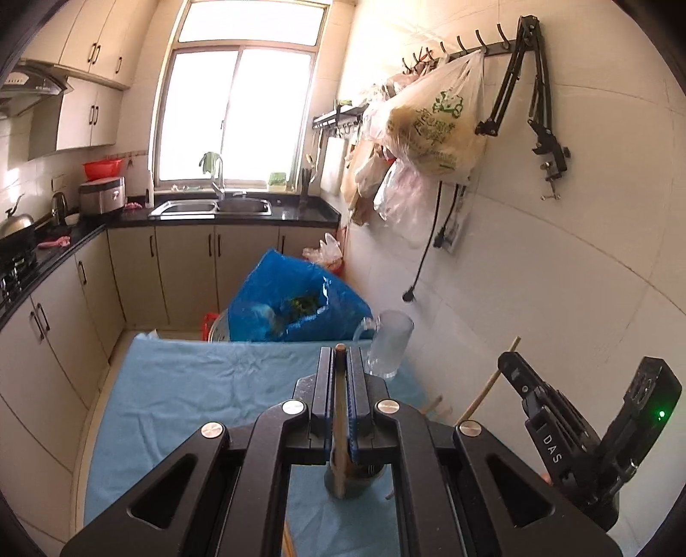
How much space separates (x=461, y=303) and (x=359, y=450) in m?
0.621

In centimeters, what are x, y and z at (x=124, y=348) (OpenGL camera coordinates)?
(-140.0, -40.1, -124.4)

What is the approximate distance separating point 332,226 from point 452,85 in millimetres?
1127

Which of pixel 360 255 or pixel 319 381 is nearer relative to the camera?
pixel 319 381

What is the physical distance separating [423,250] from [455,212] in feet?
0.580

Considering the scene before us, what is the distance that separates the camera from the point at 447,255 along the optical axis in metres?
0.660

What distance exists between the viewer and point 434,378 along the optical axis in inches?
27.38

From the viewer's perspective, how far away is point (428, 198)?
676 mm

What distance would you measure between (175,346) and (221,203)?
3.767 ft

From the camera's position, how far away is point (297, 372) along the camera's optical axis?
0.570 m

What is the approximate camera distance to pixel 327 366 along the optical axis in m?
0.106

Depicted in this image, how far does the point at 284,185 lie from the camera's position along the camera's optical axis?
1874mm

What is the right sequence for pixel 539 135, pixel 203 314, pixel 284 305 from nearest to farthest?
1. pixel 539 135
2. pixel 284 305
3. pixel 203 314

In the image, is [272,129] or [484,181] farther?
[272,129]

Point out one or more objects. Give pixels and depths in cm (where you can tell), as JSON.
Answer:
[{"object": "blue tablecloth", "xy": [193, 394], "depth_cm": 44.3}, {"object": "blue plastic bag", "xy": [296, 306], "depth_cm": 92.6}, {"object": "glass mug", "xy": [388, 347]}, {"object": "dark utensil cup", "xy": [356, 482], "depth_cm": 28.1}, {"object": "tiled wall", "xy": [536, 300], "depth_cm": 40.5}, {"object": "wooden chopstick", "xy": [340, 422]}]

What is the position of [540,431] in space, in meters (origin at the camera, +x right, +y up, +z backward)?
(0.118, -0.086, -0.104)

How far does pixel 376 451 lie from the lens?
6.6 centimetres

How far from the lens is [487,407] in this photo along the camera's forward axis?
498 millimetres
